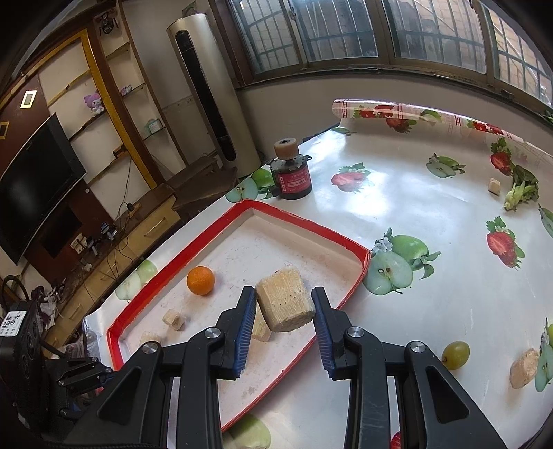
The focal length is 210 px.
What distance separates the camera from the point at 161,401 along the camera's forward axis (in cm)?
4.9

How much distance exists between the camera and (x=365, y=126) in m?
0.434

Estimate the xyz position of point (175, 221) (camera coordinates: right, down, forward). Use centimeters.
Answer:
(-90.5, -13.6, 163.8)

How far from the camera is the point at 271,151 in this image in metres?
2.058

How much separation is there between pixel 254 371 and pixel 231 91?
198.1cm

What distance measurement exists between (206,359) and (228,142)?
1.939m

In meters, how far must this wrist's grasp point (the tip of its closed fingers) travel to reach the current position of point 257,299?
0.021

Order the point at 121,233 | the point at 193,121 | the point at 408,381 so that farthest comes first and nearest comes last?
1. the point at 193,121
2. the point at 121,233
3. the point at 408,381

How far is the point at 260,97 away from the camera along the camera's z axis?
157.9cm

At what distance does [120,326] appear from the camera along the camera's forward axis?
21.6cm

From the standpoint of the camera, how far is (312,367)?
0.533 ft

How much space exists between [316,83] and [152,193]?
1.671 m

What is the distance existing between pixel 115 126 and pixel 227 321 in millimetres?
2027

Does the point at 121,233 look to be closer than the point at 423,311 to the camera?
No

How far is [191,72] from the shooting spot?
1.212 meters

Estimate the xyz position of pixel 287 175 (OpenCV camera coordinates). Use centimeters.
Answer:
(0.8, -9.1, 30.3)

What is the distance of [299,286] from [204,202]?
1.050 m

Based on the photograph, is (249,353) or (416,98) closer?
(249,353)

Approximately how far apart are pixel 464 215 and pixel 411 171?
12.6 cm

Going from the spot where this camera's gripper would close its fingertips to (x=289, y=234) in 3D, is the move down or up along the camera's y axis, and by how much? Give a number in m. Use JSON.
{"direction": "up", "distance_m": 0.041}

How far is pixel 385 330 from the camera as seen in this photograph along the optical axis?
0.166 m

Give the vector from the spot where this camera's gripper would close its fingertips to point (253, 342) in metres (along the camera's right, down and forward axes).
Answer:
(-0.030, 0.066, 0.062)

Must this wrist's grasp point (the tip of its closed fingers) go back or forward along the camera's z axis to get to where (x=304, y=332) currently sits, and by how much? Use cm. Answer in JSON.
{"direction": "forward", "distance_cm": 5.8}

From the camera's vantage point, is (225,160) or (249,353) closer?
(249,353)

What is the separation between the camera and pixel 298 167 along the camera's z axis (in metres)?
0.297

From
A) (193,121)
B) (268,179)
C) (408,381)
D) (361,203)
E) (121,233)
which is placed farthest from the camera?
(193,121)

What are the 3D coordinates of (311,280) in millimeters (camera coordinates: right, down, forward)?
(32, 45, 223)
